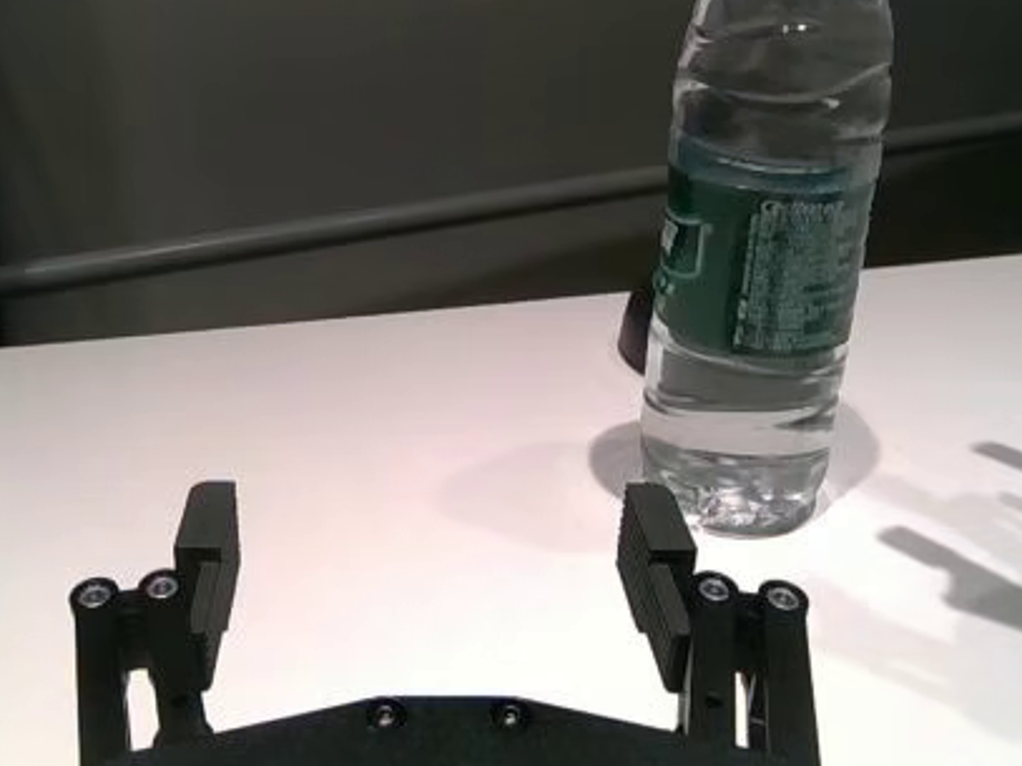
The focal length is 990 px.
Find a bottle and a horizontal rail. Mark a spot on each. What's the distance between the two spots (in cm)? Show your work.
Bottle: at (772, 197), depth ≈ 27.5 cm
Horizontal rail: at (337, 234), depth ≈ 73.5 cm
Gap across the image ≈ 14.1 cm
Depth gap = 73.5 − 27.5 = 46.0 cm
Straight-line distance = √(gap across the image² + depth gap²) = √(14.1² + 46.0²) = 48.1 cm
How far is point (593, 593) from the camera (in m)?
0.295
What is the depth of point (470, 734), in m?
0.102
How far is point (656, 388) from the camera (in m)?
0.322
